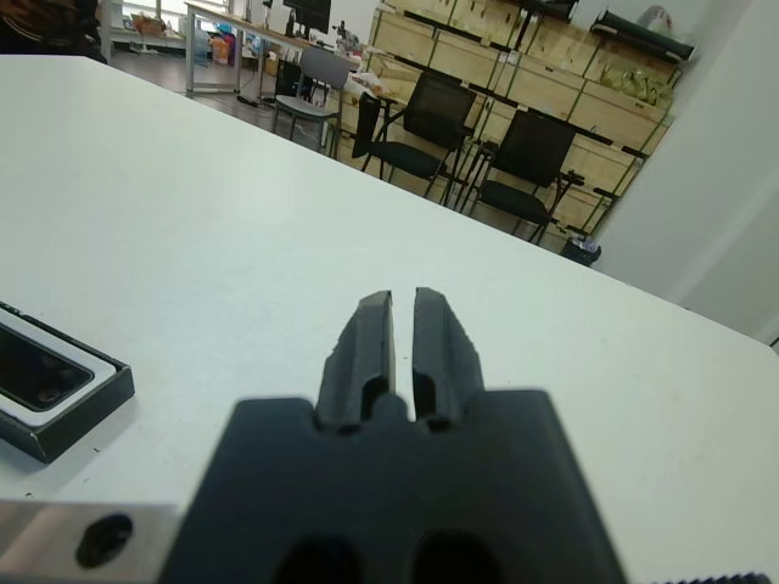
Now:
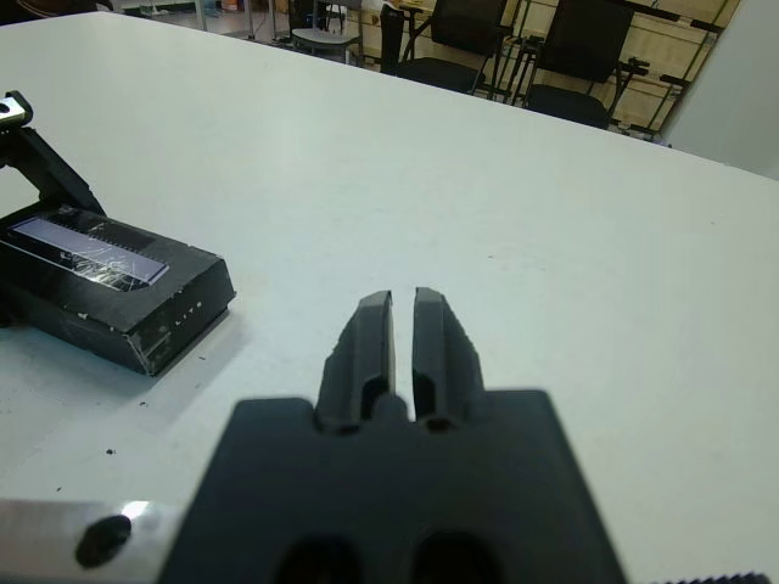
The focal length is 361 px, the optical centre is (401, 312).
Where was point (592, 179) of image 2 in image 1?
[513, 289]
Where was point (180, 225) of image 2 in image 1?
[117, 302]
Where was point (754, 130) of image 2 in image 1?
[669, 243]
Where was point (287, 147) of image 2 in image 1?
[242, 229]
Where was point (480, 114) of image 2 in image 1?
[427, 216]
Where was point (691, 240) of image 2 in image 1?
[587, 355]
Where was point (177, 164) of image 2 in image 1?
[127, 235]
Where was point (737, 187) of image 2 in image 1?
[635, 307]
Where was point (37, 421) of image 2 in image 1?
out of view
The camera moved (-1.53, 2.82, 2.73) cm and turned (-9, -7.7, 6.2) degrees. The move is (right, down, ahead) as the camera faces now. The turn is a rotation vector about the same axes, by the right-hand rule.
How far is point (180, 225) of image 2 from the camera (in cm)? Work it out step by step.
In image 1: (117, 302)
Lens distortion: small
With the camera's turn undone = (117, 302) rotated by (9, 7.7, -6.2) degrees = (184, 274)
Disparity in y = 274 - 225 = 49 px
Pixels from centre = 274 - 312 = -38 px
Depth = (focal length × move down - pixels from centre × move ahead) / disparity = (361 × 2.82 - (-38) × 2.73) / 49 = (1018.02 - (-103.74)) / 49 = 1121.76 / 49 = 22.9 cm
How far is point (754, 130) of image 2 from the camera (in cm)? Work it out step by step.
In image 1: (669, 243)
Lens distortion: too large to triangulate
Depth ≈ 187.5 cm
